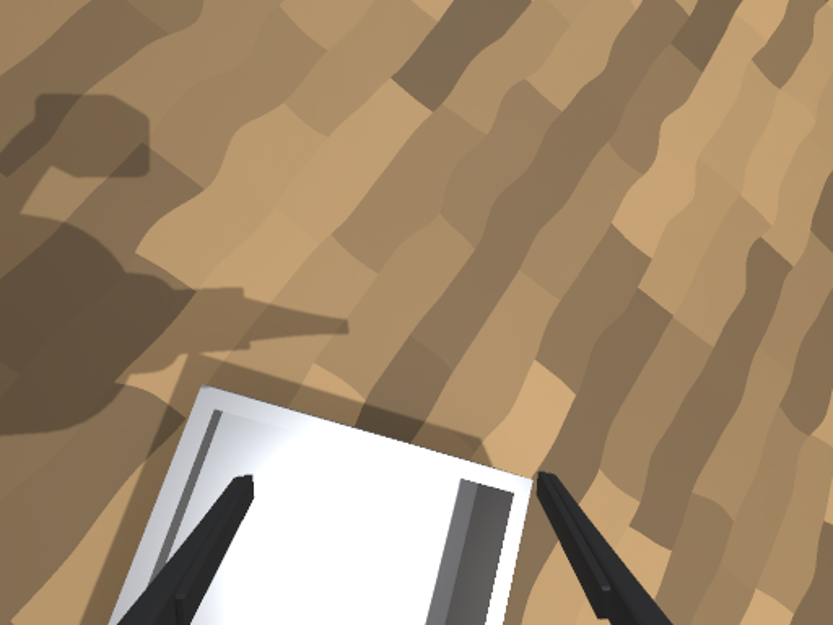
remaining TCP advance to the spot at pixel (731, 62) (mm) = 288
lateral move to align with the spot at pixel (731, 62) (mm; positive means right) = 259
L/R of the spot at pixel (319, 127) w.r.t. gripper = left
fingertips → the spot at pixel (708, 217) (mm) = 327
